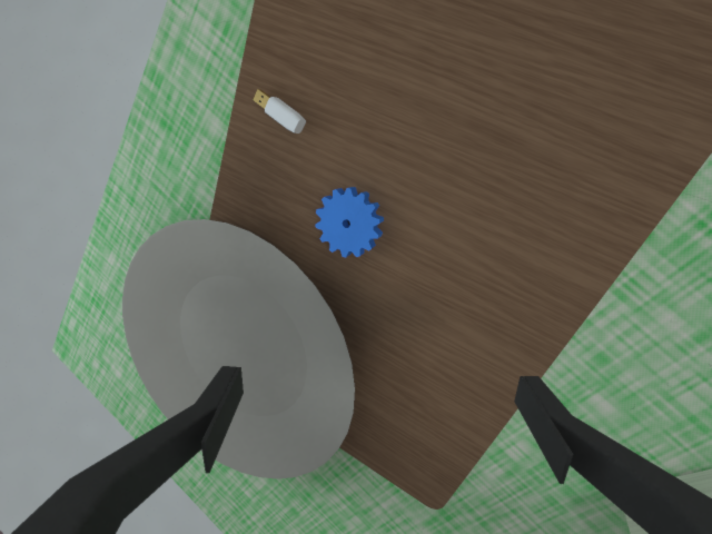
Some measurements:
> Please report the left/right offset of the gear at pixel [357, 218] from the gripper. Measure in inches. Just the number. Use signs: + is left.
0.3
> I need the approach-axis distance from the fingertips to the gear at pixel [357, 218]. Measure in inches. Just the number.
5.7
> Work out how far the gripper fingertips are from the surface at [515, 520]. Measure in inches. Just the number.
9.6
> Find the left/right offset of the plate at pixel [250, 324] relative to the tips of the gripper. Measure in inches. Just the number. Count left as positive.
3.9
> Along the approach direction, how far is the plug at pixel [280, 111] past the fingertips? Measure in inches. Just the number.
6.6
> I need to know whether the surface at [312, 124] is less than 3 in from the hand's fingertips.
No
